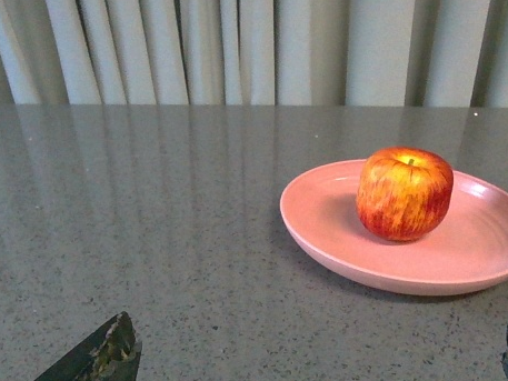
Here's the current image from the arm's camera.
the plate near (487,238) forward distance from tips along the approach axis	8.5 inches
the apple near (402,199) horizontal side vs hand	Right
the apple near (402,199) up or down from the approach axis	Down
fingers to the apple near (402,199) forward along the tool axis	7.8 inches
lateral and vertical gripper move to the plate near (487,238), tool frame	Right 6.3 inches, down 4.4 inches
